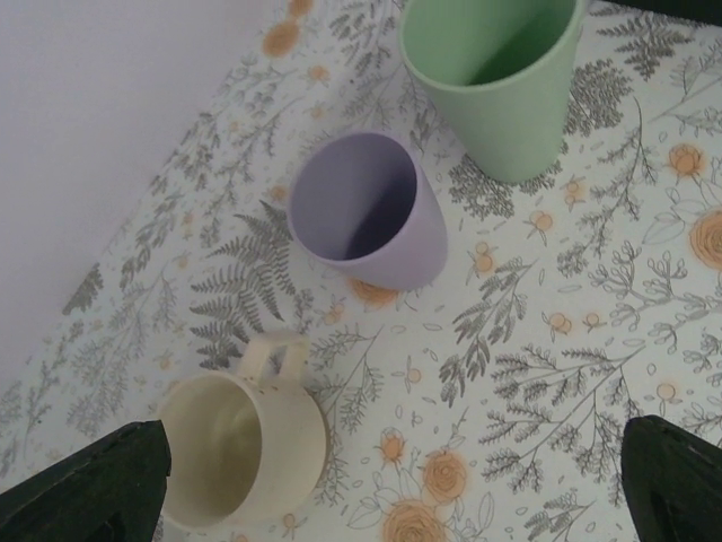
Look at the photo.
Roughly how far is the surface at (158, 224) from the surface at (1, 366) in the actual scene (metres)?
0.201 metres
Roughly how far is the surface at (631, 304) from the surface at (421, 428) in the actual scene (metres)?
0.151 metres
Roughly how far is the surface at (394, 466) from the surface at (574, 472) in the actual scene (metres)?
0.110 metres
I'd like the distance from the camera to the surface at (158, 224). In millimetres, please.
466 millimetres
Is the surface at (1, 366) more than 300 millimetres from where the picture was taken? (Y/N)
Y
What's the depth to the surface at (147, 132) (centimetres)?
45.9 centimetres
